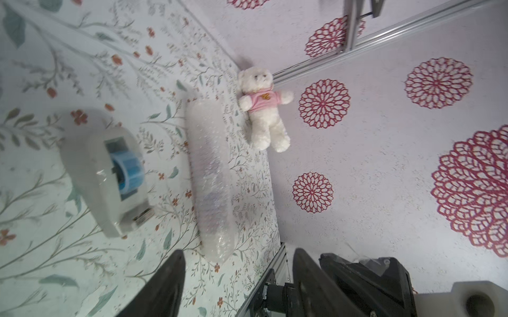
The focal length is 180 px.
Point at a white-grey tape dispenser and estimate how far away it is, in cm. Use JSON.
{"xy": [110, 175], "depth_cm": 17.9}
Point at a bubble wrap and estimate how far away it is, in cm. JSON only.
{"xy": [210, 178], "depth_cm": 32.1}
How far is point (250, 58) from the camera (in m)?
0.719
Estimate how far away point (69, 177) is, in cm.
18.0
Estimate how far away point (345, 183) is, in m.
0.753
